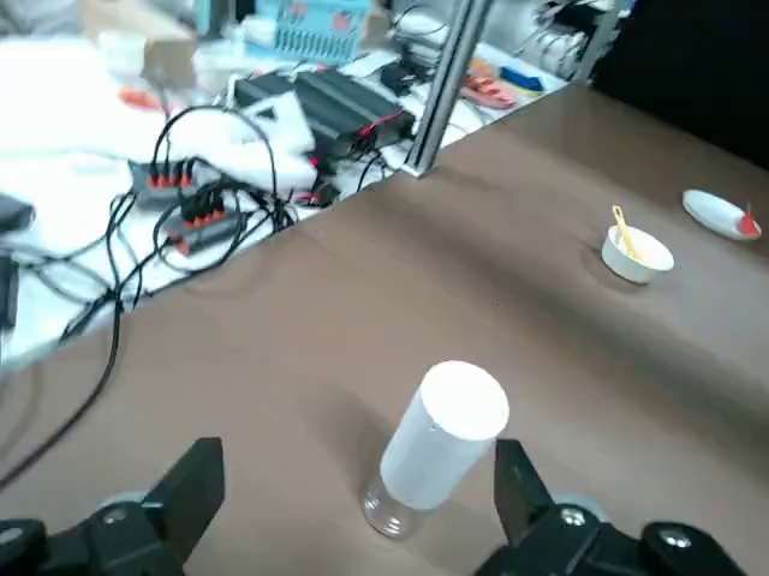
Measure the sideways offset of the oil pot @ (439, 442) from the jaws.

right by 39 mm

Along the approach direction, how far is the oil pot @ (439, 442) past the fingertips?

136 mm

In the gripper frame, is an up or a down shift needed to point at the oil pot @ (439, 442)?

down

